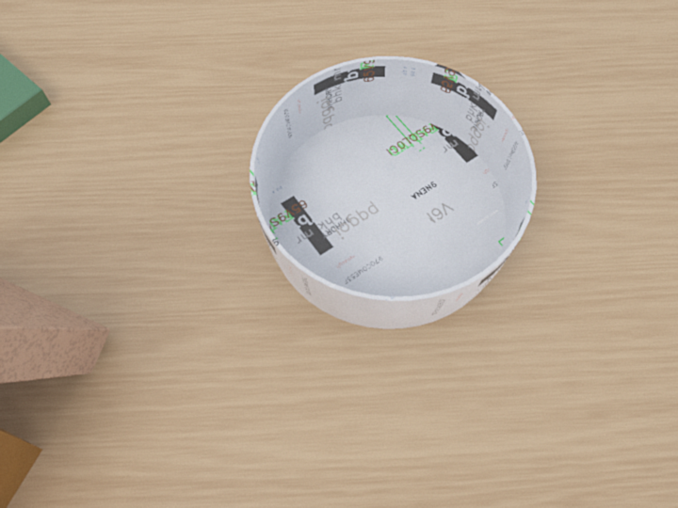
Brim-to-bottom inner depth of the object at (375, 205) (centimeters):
3
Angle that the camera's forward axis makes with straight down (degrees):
25
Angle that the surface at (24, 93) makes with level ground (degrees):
1
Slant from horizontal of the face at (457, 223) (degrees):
0
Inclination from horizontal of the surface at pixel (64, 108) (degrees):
0
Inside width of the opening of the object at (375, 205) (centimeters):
9
